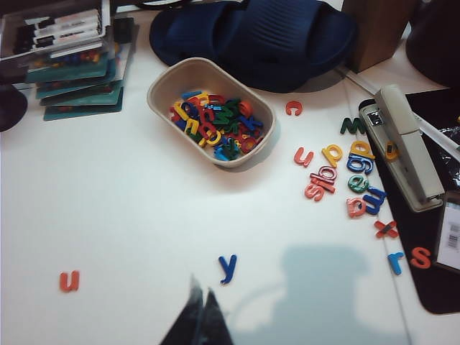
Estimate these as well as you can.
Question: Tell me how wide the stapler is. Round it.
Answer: 5 cm.

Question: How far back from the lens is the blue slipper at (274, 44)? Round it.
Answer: 43 cm.

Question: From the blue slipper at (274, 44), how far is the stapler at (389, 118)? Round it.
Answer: 17 cm.

